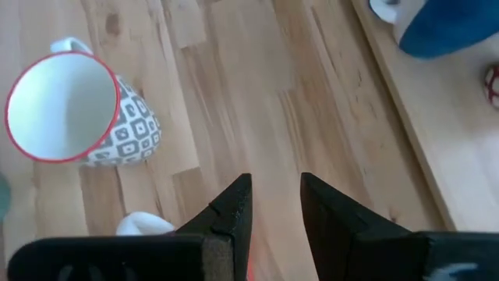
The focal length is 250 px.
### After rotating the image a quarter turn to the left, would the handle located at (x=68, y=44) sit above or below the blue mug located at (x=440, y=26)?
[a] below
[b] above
[a]

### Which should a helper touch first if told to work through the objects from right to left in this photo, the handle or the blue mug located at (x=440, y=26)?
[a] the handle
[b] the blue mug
[b]

